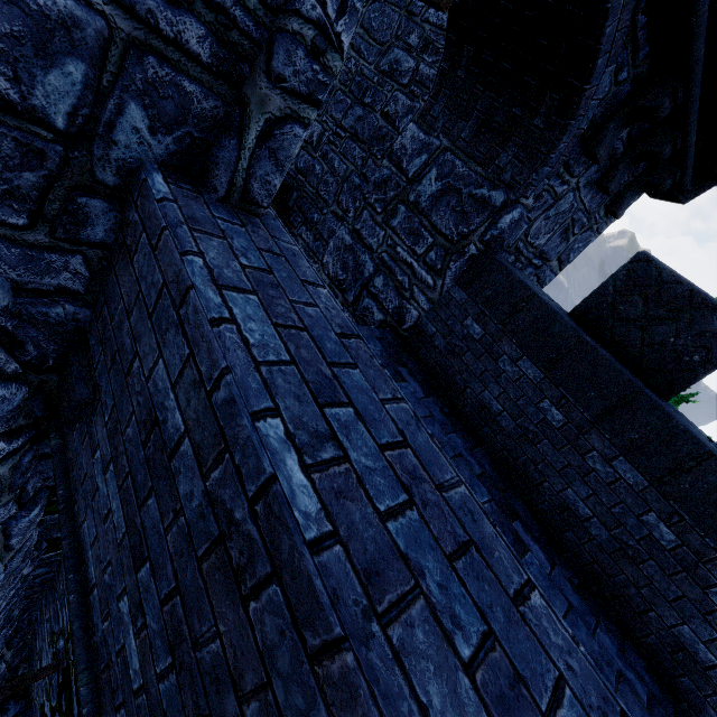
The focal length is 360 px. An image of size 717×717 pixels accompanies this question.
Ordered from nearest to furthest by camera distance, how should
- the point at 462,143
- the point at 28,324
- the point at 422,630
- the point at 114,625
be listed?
the point at 422,630 → the point at 114,625 → the point at 28,324 → the point at 462,143

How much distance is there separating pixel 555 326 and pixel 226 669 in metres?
3.96

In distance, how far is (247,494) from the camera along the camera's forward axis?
1.22m

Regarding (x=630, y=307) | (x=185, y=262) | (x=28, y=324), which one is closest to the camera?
(x=185, y=262)

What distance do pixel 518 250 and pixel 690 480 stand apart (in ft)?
11.2

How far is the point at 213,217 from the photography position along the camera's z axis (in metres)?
2.09

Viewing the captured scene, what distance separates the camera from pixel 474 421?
4.45 meters

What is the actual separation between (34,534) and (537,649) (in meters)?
5.43

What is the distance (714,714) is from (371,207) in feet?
21.5

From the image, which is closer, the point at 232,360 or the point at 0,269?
the point at 232,360

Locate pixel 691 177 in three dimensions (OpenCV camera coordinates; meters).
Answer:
(5.14, -2.79, 5.53)

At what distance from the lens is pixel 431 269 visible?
4863mm

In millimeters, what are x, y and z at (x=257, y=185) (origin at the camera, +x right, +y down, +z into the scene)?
(-657, -1122, 2324)

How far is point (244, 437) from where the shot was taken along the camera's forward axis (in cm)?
124

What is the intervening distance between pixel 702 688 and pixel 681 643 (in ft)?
1.10

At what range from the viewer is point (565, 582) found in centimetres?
343

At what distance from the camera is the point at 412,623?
1.02 m

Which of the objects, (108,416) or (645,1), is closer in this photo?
(108,416)

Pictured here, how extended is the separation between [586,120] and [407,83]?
16.1ft

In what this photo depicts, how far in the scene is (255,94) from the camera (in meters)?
2.01

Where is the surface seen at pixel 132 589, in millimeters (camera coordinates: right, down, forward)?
(-1199, 1229, 1904)

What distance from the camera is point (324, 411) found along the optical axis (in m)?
1.45

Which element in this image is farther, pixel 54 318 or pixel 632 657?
pixel 632 657
